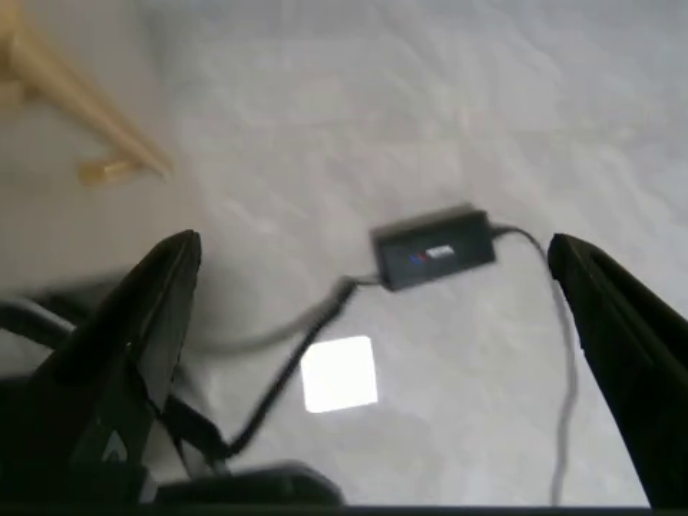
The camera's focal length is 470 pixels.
**Please tell me the depth of the surface at (558,298) as seen from the camera. A rough figure will do. Answer in a sentence.**
The distance from the camera to the surface at (558,298) comes out to 94 cm.

**how far is the surface at (392,293) from the black adapter located at (432,247) in real life
A rough figure will do. Answer in a sentence.**
As the crow flies, the black adapter located at (432,247) to the surface at (392,293) is 12 cm.

**Please give distance of the surface at (300,224) from the surface at (558,298). A rough figure will do. Answer in a sentence.**
The real-world distance between the surface at (300,224) and the surface at (558,298) is approximately 54 cm.

**Can you measure the surface at (280,214) to the surface at (569,377)? A rough figure will do. Answer in a sentence.**
A straight line from the surface at (280,214) to the surface at (569,377) would be 67 cm long.

